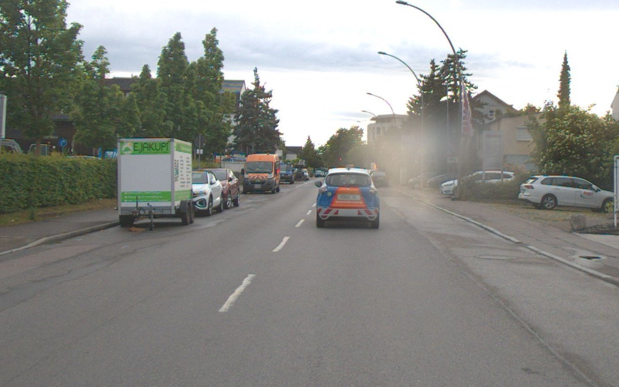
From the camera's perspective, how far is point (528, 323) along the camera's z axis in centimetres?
832

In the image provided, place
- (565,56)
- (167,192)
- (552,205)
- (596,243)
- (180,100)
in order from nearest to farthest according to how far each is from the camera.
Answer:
(596,243), (167,192), (552,205), (180,100), (565,56)

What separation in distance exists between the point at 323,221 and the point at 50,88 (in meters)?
10.5

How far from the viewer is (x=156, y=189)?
22.4 m

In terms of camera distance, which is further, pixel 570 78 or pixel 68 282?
pixel 570 78

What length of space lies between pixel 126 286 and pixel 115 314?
2262mm

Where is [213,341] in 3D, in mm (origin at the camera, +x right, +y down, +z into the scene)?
(-852, 1253, 7328)

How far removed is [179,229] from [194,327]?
1337cm

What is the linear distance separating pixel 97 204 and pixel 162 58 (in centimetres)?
1914

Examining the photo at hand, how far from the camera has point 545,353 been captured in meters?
6.93

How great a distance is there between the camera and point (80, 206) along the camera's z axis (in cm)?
2796

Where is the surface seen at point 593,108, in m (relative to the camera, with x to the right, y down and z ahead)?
(16.37, -4.68, 45.42)

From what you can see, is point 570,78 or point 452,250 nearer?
point 452,250

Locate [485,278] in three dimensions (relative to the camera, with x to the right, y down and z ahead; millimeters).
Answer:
(2660, 1228, 12047)

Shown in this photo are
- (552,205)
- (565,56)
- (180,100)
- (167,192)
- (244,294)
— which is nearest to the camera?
(244,294)

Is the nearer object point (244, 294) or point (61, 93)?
point (244, 294)

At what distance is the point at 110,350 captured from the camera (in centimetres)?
714

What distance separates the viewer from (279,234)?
63.4 feet

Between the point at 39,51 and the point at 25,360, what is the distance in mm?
20406

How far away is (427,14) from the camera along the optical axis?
42.4 m

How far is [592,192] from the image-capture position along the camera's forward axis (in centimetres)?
3433

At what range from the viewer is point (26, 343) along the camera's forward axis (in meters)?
7.58

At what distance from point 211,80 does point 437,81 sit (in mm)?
26561
